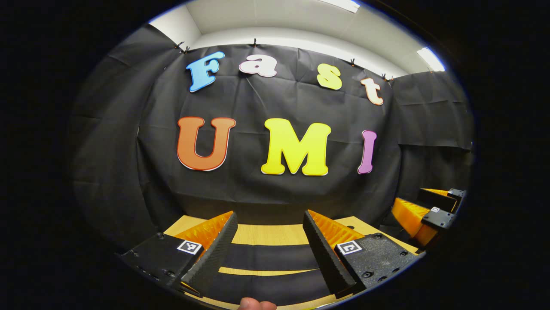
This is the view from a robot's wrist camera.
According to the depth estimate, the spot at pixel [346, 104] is 27.0 inches from the camera.
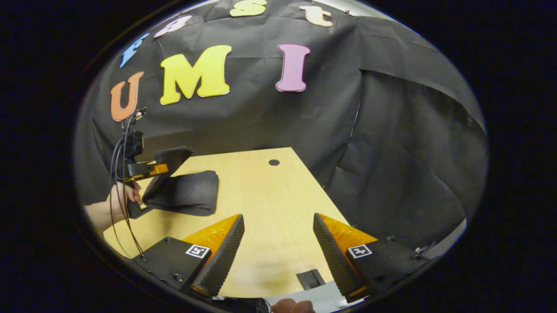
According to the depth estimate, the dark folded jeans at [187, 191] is 15.9 inches from the camera.
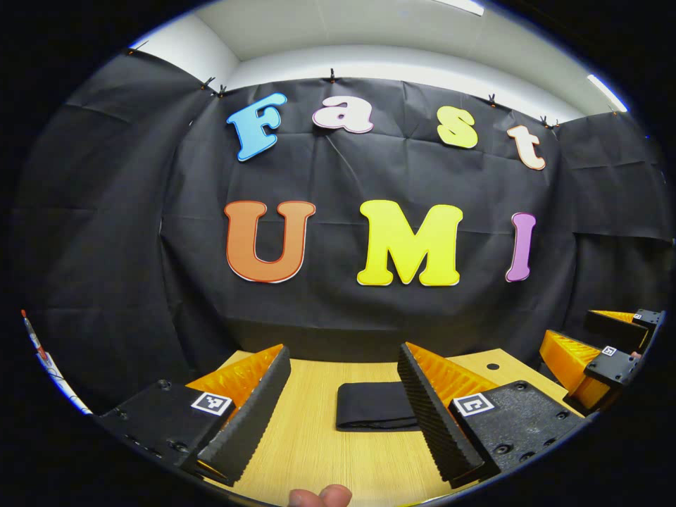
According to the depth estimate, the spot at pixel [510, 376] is 19.4 inches from the camera.
